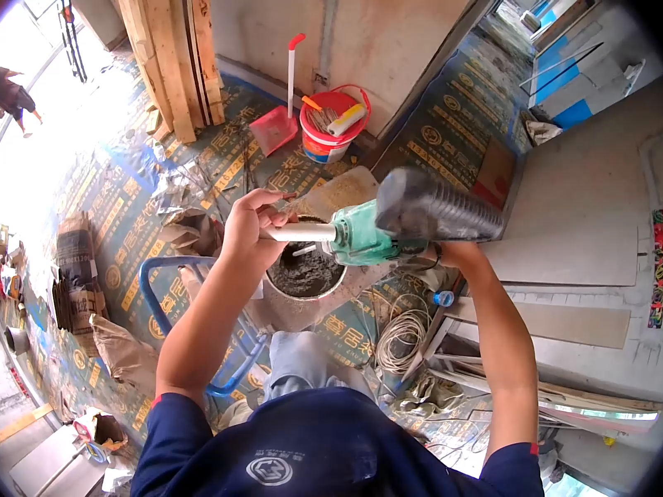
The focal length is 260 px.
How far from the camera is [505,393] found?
26.2 cm

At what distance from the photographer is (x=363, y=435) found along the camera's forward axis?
28.2cm

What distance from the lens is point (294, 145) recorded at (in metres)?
1.452

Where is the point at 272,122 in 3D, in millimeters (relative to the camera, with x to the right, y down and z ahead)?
(-363, -793, 1425)

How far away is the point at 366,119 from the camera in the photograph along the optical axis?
43.39 inches

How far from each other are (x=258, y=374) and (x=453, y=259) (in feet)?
4.362

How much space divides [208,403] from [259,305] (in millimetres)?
770

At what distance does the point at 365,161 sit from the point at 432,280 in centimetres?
79.6

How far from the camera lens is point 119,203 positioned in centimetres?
124.4

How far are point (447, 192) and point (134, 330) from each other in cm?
170.4

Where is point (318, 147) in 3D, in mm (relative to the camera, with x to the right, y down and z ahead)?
(-67, -537, 1288)

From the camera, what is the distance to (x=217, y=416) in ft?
3.849

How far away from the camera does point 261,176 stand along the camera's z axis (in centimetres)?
143.5

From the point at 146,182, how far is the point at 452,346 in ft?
7.747

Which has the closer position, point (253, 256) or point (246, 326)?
point (253, 256)

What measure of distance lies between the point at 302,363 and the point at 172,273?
1.176 m

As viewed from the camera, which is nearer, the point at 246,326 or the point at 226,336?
the point at 226,336

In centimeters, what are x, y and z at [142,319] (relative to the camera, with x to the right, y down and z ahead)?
(-122.9, 46.1, 127.7)

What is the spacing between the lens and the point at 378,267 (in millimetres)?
1310

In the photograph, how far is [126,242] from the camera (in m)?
1.257
